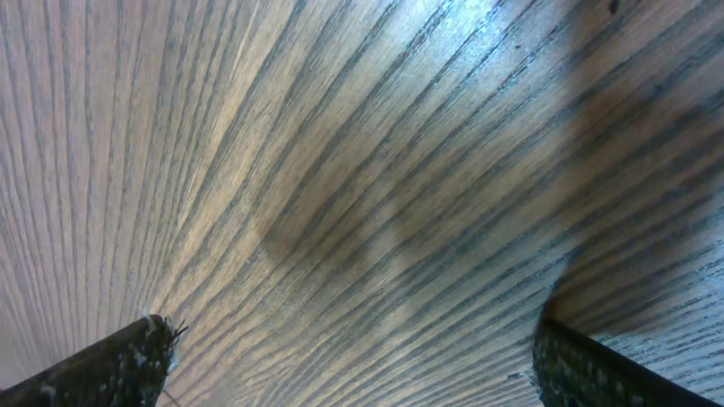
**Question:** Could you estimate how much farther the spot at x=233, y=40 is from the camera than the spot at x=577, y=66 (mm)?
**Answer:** The spot at x=233, y=40 is 28 millimetres farther back.

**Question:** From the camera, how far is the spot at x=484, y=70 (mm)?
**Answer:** I'd estimate 74 millimetres.

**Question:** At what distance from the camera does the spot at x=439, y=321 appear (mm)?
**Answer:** Depth: 111 millimetres.

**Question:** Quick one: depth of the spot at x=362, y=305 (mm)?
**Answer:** That's 122 millimetres.

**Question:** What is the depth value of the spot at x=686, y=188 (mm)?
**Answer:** 69 millimetres.

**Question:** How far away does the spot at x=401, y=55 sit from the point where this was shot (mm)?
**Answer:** Around 80 millimetres.

